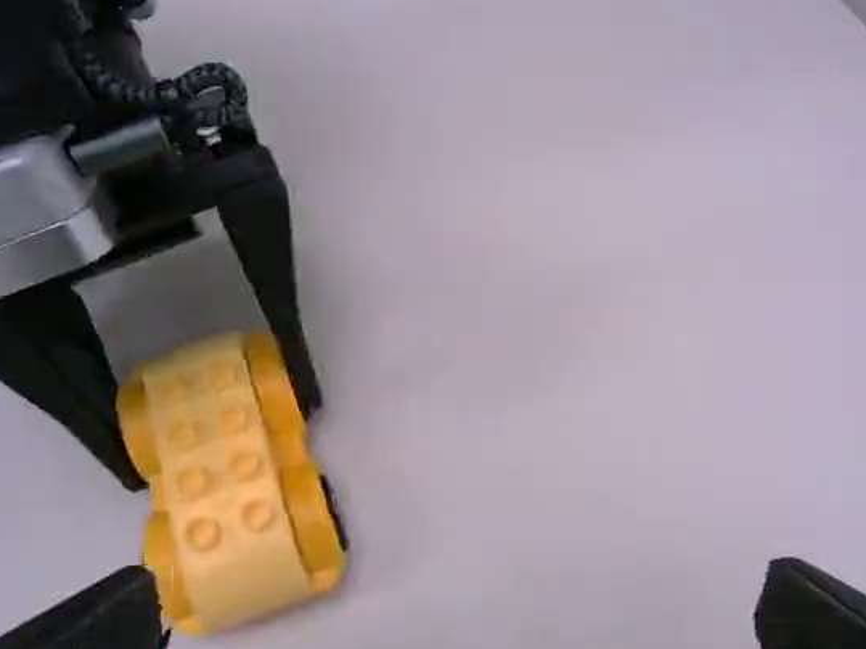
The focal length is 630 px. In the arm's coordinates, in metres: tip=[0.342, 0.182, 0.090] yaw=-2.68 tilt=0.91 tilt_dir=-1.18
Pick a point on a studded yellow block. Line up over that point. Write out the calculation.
Studded yellow block: at (243, 543)
Going straight down, the gripper lands at: (432, 641)
Error right in the picture ≈ -0.056 m
Error up in the picture ≈ 0.024 m
Picture right, in the arm's axes = (cos(yaw), sin(yaw)) = (cos(-2.68), sin(-2.68)) = (-0.895, -0.445)
Picture up, in the arm's axes = (-sin(yaw), cos(yaw)) = (0.445, -0.895)
Move = error right × picture right + error up × picture up = -0.056 × (-0.895, -0.445) + 0.024 × (0.445, -0.895) = (0.061, 0.003) m
Target = tip + move = (0.342, 0.182) + (0.061, 0.003) = (0.403, 0.185) m
Length of the move = √(0.061² + 0.003²) = 0.061 m
Lined up before moving (within 0.02 m)? 0.061 ≥ 0.02, so no
